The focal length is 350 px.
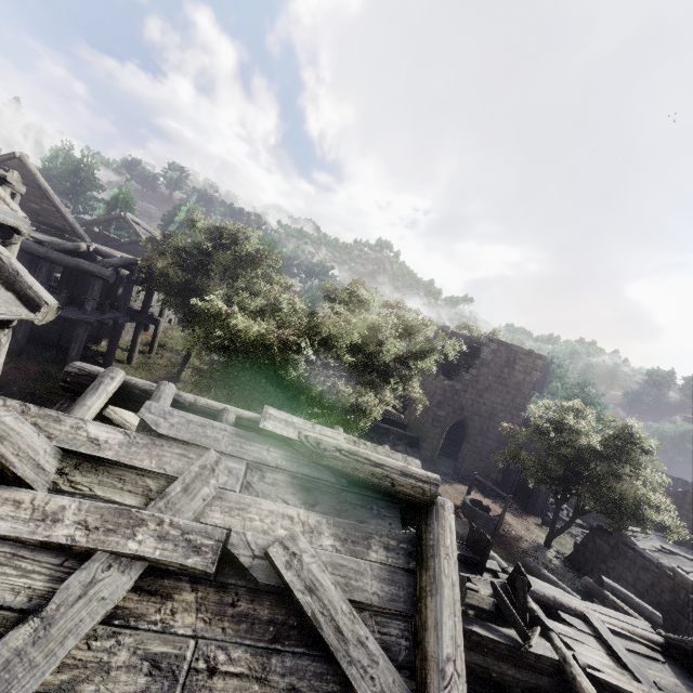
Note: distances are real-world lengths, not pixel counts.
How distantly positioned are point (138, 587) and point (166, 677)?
2.13ft

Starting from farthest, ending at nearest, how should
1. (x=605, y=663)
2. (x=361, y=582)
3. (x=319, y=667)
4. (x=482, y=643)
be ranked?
(x=605, y=663) → (x=482, y=643) → (x=361, y=582) → (x=319, y=667)

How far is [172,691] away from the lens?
8.00 feet

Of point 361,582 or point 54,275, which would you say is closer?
point 361,582

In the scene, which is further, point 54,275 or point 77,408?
point 54,275

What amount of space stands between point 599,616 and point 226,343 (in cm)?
1260

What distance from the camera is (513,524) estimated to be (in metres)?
18.1

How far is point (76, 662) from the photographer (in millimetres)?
2355

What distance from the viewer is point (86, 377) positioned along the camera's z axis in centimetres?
455

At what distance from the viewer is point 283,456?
421cm

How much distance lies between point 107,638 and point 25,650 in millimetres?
460

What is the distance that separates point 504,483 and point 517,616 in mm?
20287

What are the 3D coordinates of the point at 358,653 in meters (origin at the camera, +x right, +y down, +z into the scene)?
(0.11, 2.62, 2.96)

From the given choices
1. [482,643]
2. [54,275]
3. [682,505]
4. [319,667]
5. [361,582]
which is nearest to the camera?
[319,667]

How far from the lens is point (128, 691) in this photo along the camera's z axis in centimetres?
236

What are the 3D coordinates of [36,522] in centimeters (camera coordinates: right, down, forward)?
(-247, 140, 276)

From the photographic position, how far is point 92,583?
262cm

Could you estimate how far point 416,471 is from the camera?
438 centimetres

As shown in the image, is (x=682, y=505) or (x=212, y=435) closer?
(x=212, y=435)

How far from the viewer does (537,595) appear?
29.6 feet

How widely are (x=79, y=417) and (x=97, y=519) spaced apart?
3.81ft

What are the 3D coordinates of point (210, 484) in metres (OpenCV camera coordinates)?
(-1.40, 1.42, 3.57)

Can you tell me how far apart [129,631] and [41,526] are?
1.08m
